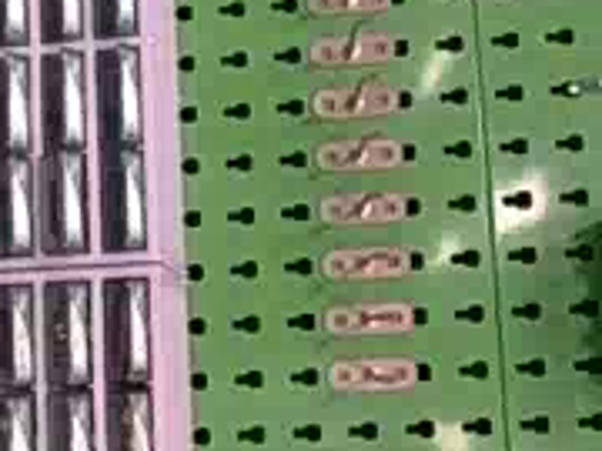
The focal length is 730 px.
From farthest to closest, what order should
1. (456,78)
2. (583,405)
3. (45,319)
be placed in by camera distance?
(456,78), (583,405), (45,319)

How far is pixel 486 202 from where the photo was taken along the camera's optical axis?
675 mm

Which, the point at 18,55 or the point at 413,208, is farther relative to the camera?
the point at 413,208

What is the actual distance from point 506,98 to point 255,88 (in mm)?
231

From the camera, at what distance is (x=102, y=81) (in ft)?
1.730

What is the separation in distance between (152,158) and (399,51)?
0.969 feet

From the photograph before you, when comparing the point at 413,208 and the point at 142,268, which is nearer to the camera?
the point at 142,268

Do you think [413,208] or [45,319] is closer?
[45,319]

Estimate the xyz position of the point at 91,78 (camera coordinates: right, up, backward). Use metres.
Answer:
(-0.155, 0.108, -0.526)

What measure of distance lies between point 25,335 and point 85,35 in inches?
8.91

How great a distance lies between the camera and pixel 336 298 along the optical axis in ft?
2.158

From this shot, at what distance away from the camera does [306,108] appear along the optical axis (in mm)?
684

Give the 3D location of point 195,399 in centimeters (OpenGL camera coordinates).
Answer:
(-9.6, -15.8, -64.0)

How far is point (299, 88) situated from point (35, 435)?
38.9cm

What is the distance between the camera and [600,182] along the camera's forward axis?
0.680 m

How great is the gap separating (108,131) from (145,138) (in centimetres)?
2.8

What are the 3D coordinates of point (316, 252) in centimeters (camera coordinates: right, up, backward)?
(1.1, -2.5, -66.4)

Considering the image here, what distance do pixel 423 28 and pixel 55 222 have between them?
0.388 m

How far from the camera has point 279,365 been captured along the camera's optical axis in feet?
2.123

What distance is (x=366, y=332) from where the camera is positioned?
2.139 ft

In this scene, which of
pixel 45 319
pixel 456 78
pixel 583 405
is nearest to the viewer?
pixel 45 319

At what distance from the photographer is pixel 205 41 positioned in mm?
692

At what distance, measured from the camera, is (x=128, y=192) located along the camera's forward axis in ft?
1.681
